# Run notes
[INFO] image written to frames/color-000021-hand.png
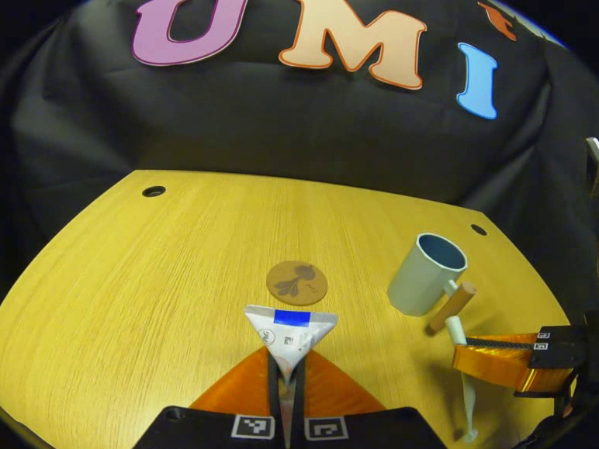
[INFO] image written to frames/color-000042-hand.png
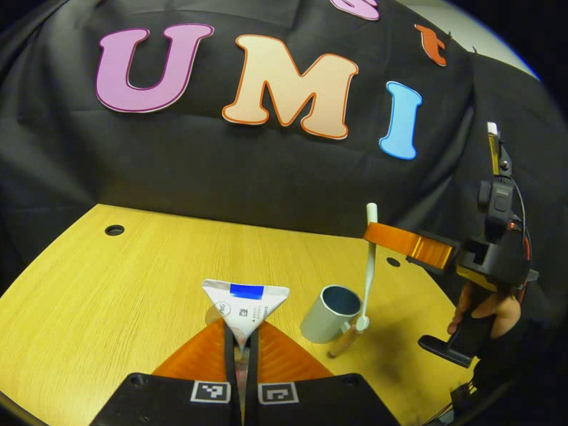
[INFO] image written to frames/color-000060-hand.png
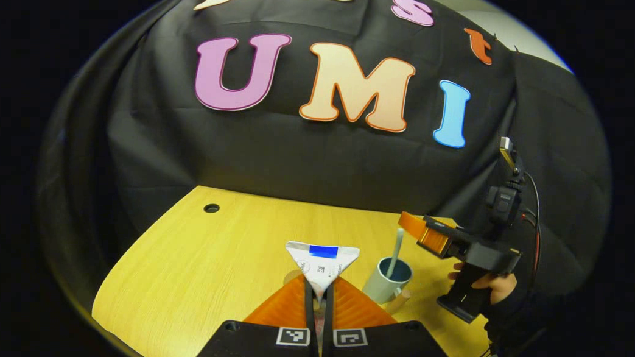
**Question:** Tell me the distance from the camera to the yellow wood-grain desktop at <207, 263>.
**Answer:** 343 millimetres

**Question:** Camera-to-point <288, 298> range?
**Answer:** 91 millimetres

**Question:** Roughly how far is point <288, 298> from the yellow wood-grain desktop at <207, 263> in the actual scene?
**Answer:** 365 millimetres

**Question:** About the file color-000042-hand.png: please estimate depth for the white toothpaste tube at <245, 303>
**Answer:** 123 millimetres

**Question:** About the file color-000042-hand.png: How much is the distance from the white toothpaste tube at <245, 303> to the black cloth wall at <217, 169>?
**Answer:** 516 millimetres

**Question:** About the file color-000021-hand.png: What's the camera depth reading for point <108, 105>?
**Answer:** 399 millimetres

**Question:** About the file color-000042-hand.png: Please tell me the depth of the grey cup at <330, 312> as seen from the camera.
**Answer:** 309 millimetres

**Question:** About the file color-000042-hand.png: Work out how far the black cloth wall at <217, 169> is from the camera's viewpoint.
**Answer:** 578 millimetres

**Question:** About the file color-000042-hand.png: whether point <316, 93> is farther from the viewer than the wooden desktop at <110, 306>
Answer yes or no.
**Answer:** Yes

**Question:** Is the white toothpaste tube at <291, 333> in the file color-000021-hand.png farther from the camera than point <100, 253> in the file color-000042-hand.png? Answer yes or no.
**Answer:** No

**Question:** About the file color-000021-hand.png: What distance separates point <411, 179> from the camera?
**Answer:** 640 millimetres

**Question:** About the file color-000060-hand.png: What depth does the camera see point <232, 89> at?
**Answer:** 487 millimetres

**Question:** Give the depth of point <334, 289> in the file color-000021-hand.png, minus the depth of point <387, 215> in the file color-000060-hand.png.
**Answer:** -386 millimetres

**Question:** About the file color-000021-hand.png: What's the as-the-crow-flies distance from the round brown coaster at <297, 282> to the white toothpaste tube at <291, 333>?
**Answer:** 206 millimetres

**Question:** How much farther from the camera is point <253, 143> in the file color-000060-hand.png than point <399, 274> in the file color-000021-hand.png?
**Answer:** 274 millimetres

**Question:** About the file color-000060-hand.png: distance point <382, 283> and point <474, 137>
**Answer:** 707 millimetres

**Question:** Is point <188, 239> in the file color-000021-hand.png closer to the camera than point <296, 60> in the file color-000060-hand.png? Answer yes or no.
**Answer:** Yes

